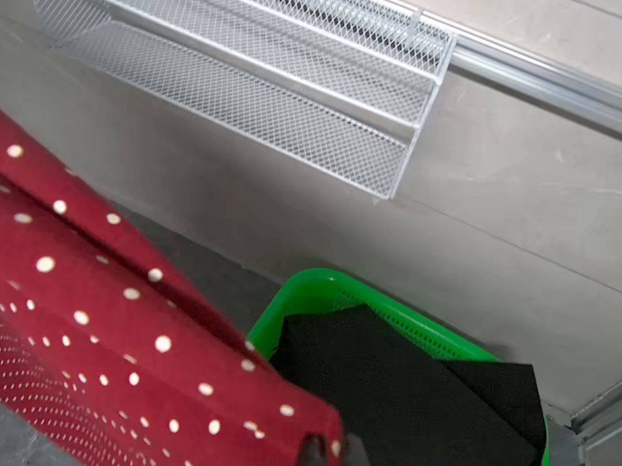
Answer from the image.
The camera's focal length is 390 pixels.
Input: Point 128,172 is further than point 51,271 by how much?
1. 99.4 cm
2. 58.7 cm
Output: 2.
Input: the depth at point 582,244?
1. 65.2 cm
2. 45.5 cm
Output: 2.
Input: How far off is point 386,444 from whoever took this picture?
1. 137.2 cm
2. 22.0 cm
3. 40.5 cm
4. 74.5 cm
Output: 3.
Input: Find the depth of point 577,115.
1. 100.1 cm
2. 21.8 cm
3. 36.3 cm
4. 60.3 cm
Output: 3.
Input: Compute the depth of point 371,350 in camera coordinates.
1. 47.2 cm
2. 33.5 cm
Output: 1.
